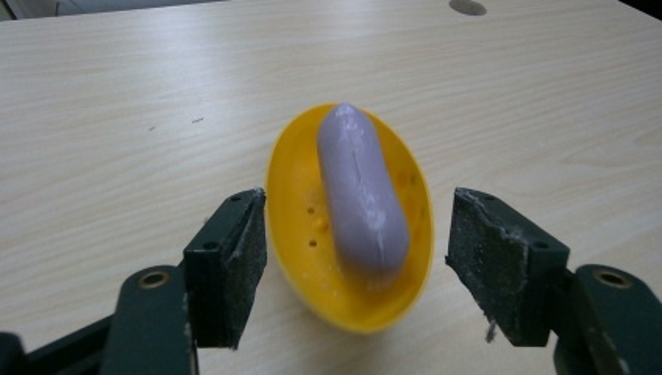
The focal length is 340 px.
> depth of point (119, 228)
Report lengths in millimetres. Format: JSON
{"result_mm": 195}
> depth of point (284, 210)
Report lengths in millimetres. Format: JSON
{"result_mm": 179}
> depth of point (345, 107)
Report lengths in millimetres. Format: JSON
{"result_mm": 180}
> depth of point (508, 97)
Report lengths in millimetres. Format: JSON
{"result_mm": 331}
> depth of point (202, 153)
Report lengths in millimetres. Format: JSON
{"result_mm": 240}
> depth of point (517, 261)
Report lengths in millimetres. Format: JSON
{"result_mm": 73}
